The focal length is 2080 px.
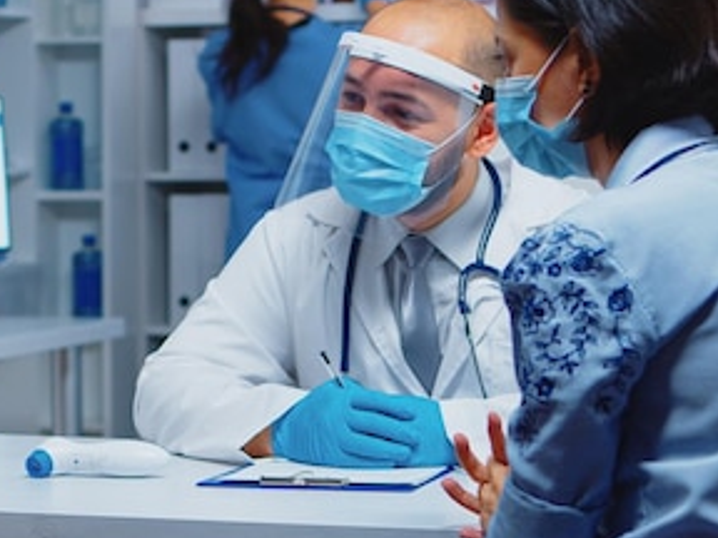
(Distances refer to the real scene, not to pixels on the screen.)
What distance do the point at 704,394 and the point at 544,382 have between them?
11 cm

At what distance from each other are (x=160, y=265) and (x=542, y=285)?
3.48 meters

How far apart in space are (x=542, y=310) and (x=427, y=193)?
0.97 metres

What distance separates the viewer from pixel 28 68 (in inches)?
183

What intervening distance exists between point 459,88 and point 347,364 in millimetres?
356

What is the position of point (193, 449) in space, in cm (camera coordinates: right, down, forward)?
(-19, 20, 232)

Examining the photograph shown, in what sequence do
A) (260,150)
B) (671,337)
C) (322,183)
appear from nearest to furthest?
(671,337) < (322,183) < (260,150)

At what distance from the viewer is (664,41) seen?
161cm

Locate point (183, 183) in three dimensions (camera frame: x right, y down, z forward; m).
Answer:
(-0.42, -0.21, 4.94)

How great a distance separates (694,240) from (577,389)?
14 centimetres

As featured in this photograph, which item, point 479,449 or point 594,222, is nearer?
point 594,222

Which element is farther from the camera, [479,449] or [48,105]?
[48,105]

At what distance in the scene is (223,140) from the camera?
4605mm

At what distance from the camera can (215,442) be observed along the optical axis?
7.54 ft

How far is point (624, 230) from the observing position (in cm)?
147

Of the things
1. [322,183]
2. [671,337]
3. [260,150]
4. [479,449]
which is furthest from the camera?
[260,150]

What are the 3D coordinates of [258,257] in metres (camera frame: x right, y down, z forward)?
(-0.13, -0.01, 2.58)

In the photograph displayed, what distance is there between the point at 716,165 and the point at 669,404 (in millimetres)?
196

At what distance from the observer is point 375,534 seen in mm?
1866

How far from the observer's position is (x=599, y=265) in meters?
1.47

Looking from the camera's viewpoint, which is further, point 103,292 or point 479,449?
point 103,292

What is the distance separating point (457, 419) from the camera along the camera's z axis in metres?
2.26

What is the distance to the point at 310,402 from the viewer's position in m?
2.25
